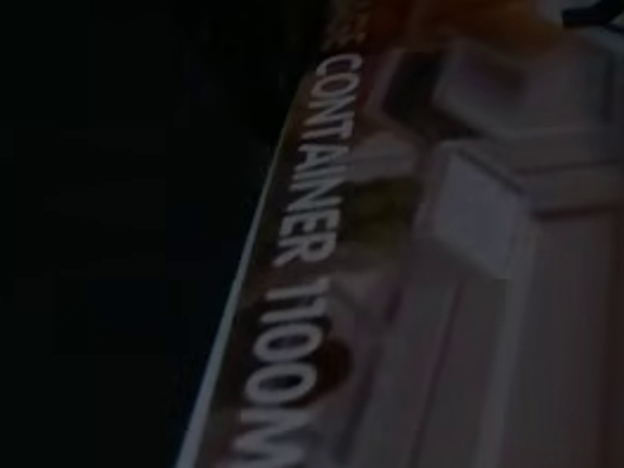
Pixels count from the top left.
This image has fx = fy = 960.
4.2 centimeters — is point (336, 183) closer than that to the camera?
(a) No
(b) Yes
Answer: a
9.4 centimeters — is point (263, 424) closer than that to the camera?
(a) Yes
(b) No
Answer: a
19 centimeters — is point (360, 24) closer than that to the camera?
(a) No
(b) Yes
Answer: b
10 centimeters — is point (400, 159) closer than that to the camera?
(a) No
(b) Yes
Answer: b
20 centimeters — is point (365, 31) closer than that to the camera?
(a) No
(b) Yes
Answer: b
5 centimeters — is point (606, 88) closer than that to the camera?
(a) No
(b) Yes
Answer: a
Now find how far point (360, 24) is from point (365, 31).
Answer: 0.1 centimeters.
